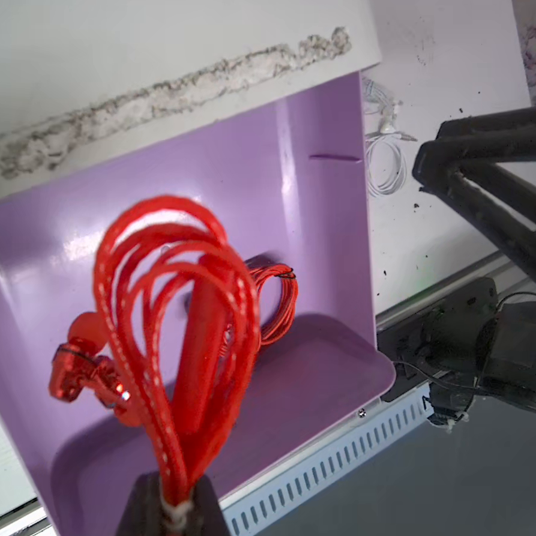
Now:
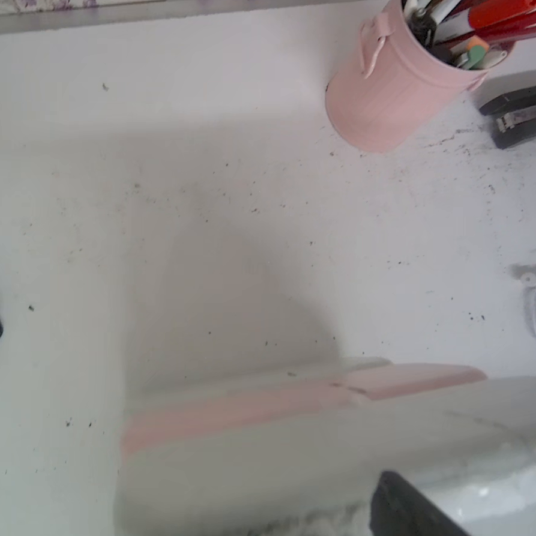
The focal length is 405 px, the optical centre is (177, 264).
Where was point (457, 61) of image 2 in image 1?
out of view
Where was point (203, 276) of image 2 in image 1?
out of view
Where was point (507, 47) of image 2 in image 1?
out of view
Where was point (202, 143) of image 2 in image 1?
out of view
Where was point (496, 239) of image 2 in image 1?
out of view
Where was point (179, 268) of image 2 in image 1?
out of view
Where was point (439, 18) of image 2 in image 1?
out of view
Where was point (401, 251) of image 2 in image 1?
out of view
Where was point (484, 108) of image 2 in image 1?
out of view
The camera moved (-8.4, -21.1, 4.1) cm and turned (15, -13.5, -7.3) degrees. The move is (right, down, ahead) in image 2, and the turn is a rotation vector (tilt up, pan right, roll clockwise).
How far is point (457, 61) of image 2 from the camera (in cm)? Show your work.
Match in image 1: out of view, so can't triangulate
Depth by eye ~ 28.1 cm
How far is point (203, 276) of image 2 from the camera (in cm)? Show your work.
Match in image 1: out of view, so can't triangulate
Depth by eye ~ 35.5 cm
